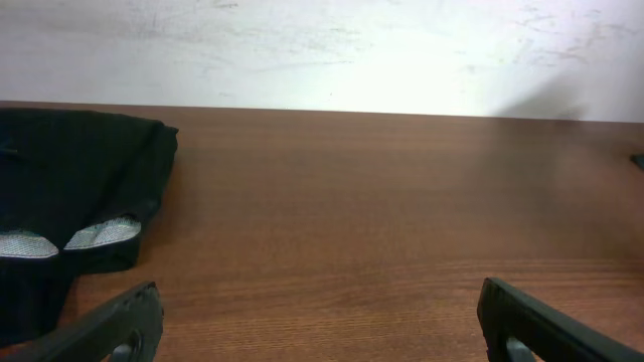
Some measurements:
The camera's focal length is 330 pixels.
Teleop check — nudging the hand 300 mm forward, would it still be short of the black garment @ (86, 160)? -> No
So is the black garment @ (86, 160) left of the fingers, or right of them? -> Left
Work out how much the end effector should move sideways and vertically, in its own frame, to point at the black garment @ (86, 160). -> Left by 231 mm, then down by 48 mm
